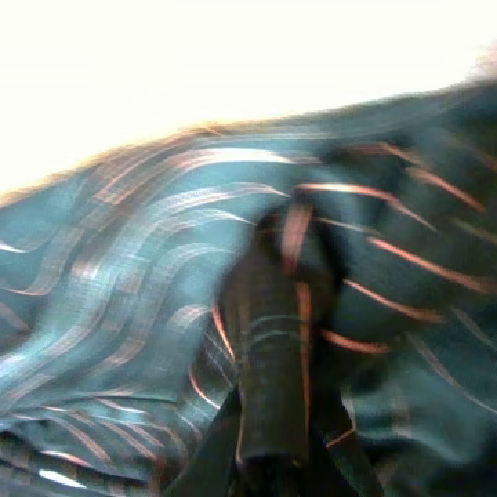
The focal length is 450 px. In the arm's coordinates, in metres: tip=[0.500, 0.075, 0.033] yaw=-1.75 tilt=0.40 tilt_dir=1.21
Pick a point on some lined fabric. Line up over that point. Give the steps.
Lined fabric: pixel (362, 301)
Going straight down, the gripper lands at: (302, 341)
Error right in the picture ~ 0.015 m
Error up in the picture ~ 0.014 m
Picture right, in the arm's axes = (cos(yaw), sin(yaw)) = (cos(-1.75), sin(-1.75)) = (-0.178, -0.984)
Picture up, in the arm's axes = (-sin(yaw), cos(yaw)) = (0.984, -0.178)
Move = error right * picture right + error up * picture up = 0.015 * (-0.178, -0.984) + 0.014 * (0.984, -0.178) = (0.011, -0.017) m
New position = tip + move = (0.500, 0.075) + (0.011, -0.017) = (0.511, 0.058) m
Length of the move = sqrt(0.011**2 + (-0.017)**2) = 0.02025 m
Lined up already (within 0.02 m)? 0.02025 >= 0.02, so no
